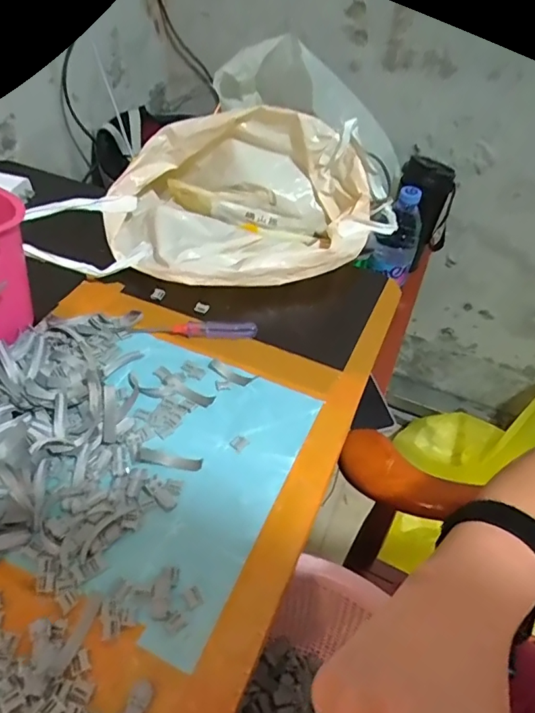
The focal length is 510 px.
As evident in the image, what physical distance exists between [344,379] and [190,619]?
253mm

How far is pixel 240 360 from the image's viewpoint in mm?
493

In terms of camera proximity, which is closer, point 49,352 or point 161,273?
point 49,352

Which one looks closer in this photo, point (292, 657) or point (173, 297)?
point (292, 657)

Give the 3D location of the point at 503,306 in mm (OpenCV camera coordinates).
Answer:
(551, -118, 1183)

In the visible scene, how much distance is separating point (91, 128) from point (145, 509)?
2.409ft

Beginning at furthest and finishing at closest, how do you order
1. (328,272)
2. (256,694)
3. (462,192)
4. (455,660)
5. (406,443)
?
1. (406,443)
2. (462,192)
3. (328,272)
4. (256,694)
5. (455,660)

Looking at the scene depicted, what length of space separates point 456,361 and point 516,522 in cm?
110.2

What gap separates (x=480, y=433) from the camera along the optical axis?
4.028ft

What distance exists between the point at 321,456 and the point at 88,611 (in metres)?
0.206

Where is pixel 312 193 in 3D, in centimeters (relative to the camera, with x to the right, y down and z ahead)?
(5.8, -21.1, 65.4)

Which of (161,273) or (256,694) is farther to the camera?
(161,273)

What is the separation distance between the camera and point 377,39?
0.909 metres

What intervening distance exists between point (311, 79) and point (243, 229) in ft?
0.986

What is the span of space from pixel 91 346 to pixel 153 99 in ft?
2.405

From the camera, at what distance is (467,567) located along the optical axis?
25.3 cm

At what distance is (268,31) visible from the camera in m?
0.914

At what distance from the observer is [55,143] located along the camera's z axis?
0.822 meters

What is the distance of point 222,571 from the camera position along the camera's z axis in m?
0.356

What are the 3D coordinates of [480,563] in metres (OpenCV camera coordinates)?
(0.108, 0.105, 0.256)

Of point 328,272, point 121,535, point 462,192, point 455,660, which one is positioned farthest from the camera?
point 462,192

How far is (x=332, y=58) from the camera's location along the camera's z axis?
3.055ft

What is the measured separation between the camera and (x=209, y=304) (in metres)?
0.546
